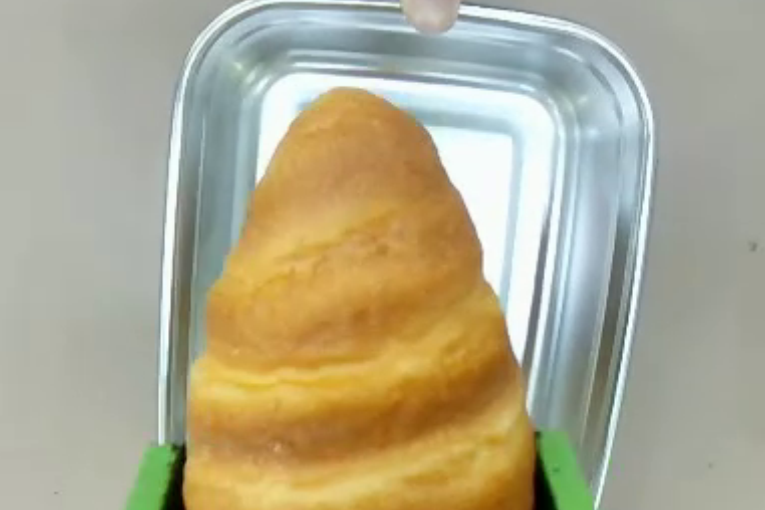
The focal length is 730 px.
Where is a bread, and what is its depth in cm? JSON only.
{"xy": [362, 464], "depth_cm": 10.7}
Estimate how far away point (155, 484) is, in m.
0.125
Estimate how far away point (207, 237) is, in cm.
20.5
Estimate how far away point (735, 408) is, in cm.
24.6
